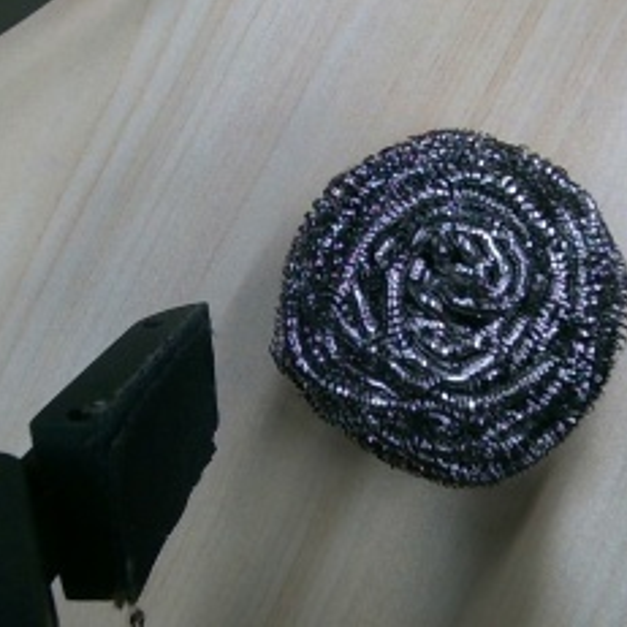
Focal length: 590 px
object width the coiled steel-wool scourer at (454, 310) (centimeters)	5
